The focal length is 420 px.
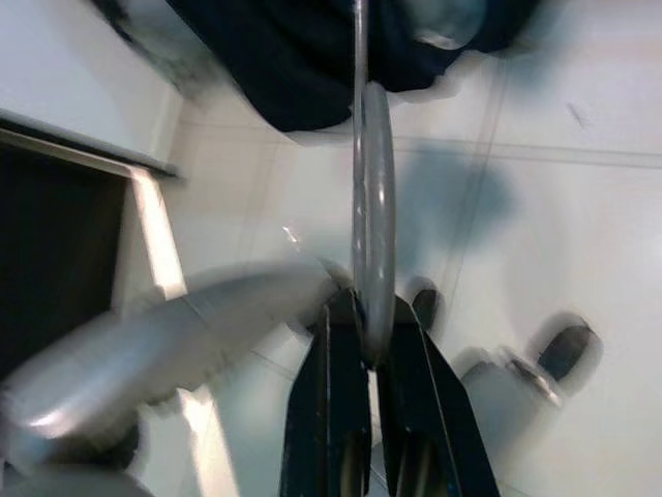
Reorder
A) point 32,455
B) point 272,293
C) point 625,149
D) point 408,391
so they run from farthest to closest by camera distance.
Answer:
point 625,149 → point 272,293 → point 32,455 → point 408,391

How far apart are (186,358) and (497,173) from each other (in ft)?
2.043

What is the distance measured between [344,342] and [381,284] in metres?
0.013

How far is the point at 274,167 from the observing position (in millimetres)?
1015

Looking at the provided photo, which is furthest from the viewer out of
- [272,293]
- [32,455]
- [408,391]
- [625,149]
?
[625,149]

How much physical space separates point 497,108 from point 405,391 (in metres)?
0.802

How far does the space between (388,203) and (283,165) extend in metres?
0.951

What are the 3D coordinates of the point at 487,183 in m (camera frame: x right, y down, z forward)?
(0.281, -0.106, 0.758)

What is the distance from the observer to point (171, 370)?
334 mm

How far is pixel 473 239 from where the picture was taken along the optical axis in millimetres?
754

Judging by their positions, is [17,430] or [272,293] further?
[272,293]

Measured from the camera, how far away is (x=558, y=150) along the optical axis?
0.707 m

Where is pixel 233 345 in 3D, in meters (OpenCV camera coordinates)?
(-0.092, 0.095, 0.389)

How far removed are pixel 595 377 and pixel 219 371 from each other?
552 millimetres

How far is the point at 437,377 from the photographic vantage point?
7.5cm

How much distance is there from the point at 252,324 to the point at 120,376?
133 mm

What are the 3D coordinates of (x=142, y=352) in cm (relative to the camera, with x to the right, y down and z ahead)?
(-14.6, 8.5, 32.2)

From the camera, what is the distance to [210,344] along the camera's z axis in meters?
0.368

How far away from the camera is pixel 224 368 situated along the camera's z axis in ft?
1.274

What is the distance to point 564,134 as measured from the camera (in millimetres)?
705

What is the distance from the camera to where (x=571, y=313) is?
0.653 m

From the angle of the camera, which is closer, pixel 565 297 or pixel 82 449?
pixel 82 449

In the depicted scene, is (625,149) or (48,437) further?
(625,149)
